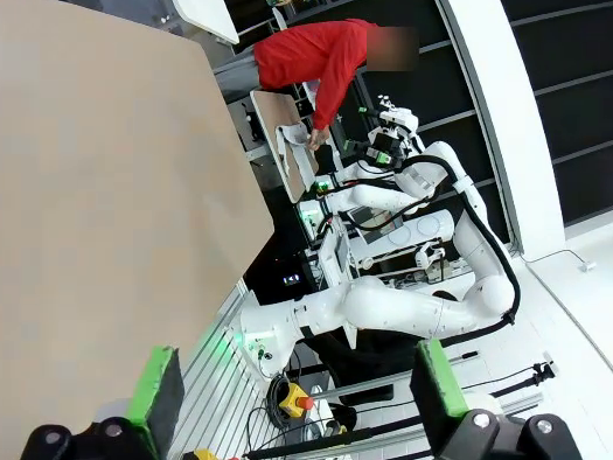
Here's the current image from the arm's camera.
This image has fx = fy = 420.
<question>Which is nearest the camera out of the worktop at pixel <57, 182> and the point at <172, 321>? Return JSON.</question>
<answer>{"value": "worktop at pixel <57, 182>"}</answer>
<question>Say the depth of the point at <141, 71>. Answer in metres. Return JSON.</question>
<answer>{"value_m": 0.731}</answer>
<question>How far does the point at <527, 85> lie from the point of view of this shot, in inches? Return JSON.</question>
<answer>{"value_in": 140.9}</answer>
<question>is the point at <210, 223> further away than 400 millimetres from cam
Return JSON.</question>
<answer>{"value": true}</answer>
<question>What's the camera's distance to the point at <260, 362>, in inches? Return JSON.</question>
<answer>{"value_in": 42.8}</answer>
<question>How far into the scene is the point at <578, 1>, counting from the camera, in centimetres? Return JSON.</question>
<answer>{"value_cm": 325.5}</answer>
